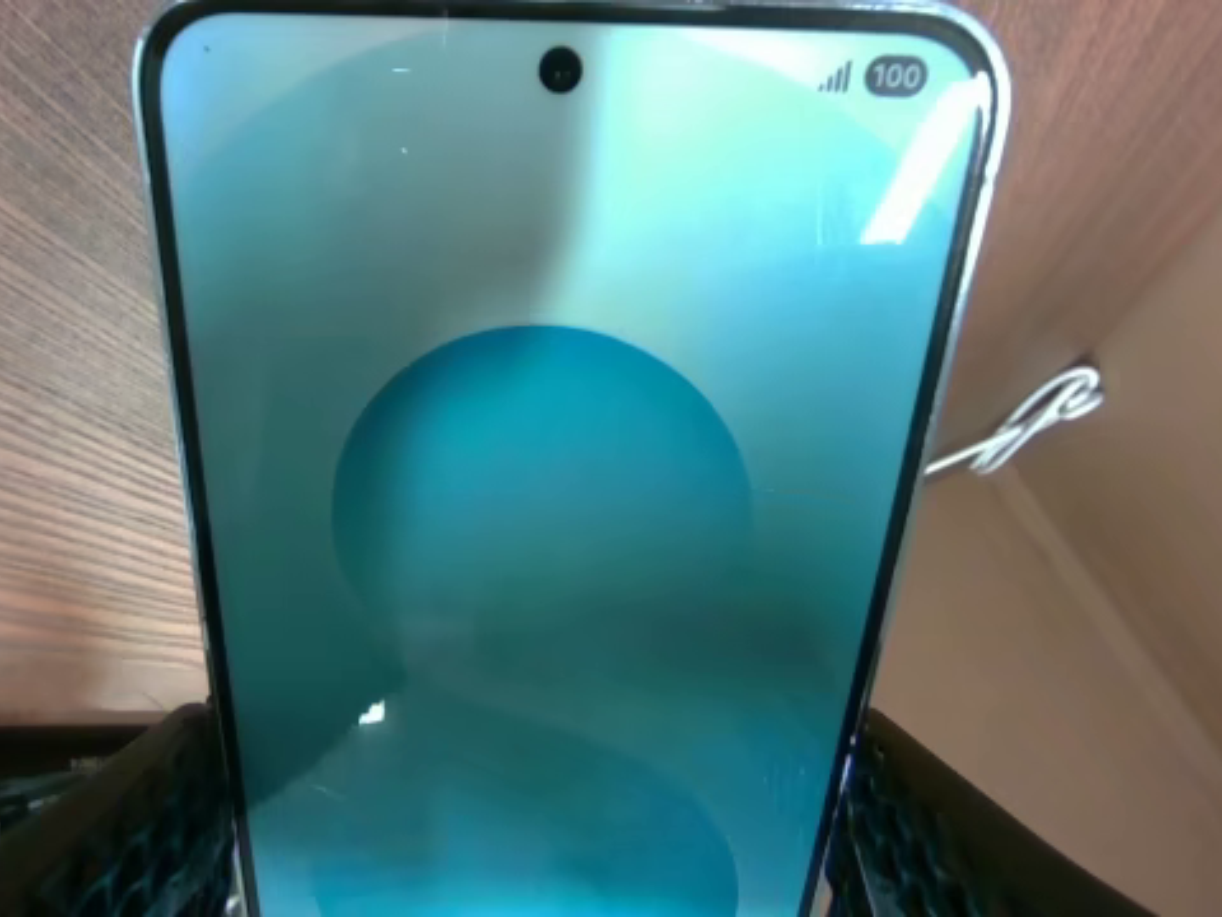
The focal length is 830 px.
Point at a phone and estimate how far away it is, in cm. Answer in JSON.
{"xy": [566, 233], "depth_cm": 6.9}
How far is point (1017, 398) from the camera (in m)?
0.70
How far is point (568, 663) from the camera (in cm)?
8.4
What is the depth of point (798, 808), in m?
0.09
